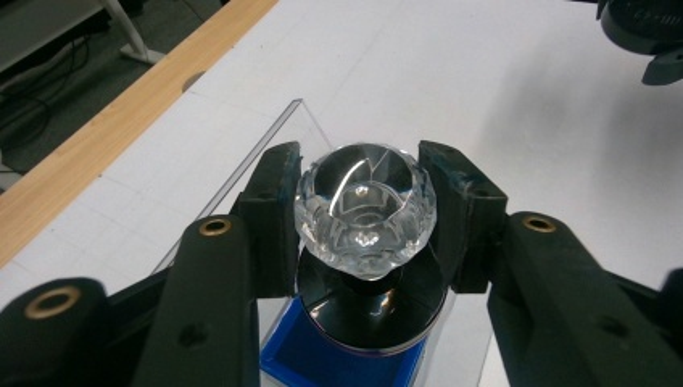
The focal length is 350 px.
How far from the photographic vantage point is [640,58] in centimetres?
33.1

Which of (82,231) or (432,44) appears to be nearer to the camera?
(82,231)

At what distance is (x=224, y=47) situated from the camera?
42.8 centimetres

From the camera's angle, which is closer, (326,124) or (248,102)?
(326,124)

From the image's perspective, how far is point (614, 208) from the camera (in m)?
0.25

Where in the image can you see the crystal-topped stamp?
[366, 213]

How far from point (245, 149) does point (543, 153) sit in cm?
25.1

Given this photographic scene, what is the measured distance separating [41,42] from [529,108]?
5.278 ft

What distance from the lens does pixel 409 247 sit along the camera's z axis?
0.304 feet

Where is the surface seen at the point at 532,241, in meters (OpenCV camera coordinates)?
(0.039, 0.010, 0.071)

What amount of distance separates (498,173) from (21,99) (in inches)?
73.96

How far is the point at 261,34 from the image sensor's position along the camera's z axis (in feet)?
1.33

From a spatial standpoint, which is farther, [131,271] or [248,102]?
[248,102]

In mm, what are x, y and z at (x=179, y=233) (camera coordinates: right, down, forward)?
(-126, 30, 271)

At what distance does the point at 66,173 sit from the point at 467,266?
1.296 ft

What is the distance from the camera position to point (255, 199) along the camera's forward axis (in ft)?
0.26

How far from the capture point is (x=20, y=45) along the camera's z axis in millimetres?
1203

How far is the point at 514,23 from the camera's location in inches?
14.85
